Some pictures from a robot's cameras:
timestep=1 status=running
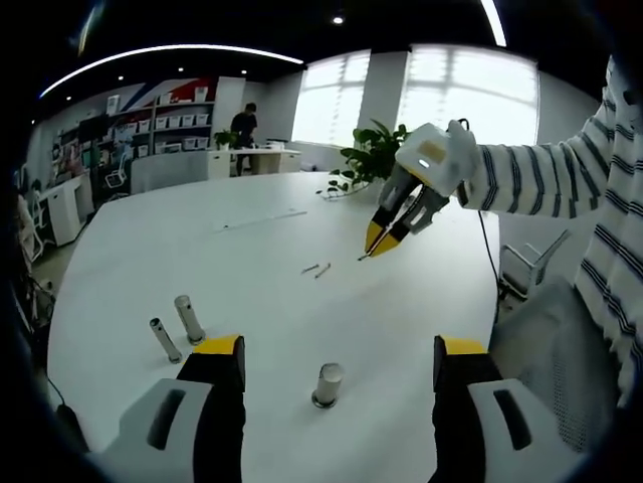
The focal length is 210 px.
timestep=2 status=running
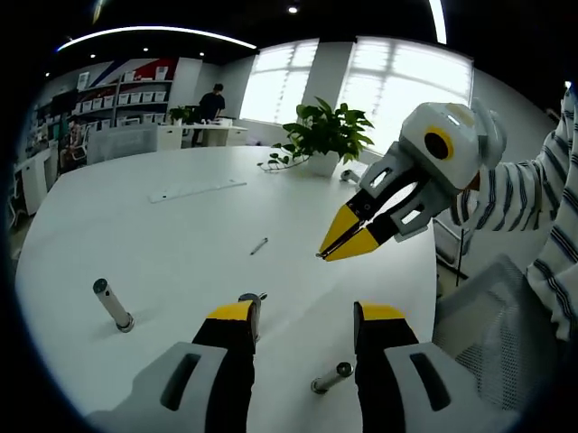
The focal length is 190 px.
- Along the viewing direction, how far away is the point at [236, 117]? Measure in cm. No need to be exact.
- 337 cm
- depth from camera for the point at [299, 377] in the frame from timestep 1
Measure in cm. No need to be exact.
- 20 cm
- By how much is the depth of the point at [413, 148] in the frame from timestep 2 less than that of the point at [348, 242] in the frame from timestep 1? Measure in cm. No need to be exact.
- 37 cm
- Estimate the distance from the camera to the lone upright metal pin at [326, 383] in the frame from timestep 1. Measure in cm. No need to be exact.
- 14 cm
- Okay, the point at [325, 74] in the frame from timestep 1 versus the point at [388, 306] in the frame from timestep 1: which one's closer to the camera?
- The point at [388, 306] in the frame from timestep 1
